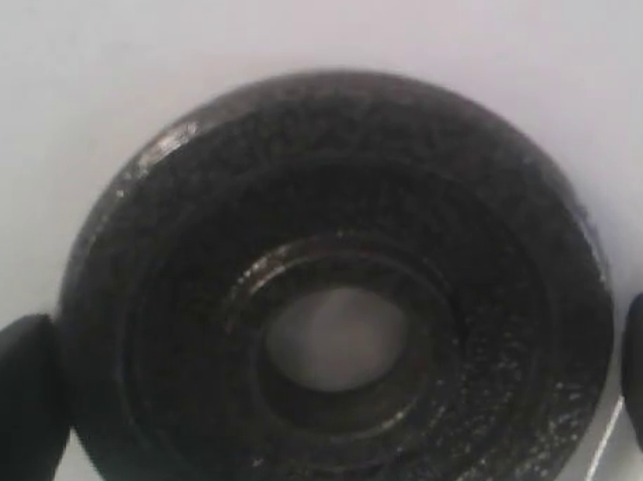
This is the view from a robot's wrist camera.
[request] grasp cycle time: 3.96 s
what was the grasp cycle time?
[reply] The grasp cycle time was 3.96 s.
[request] Estimate how far from the lens the point at 169,330 is. Use inches. Reply in plain English.
[reply] 4.3 inches from the camera.
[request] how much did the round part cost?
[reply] Can't tell from a photo.
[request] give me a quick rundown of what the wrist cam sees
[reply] A round black part with a hole through its center fills most of the view, sitting on a pale, whitish surface. Its finish is shiny with bright highlights, and the image is a bit blurry. Dark gripper fingers show at the left and right edges.
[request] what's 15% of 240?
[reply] 36
[request] Depth of the spot at pixel 305,338 from the viewer? Use inches. Reply in plain English.
[reply] Around 4.8 inches.
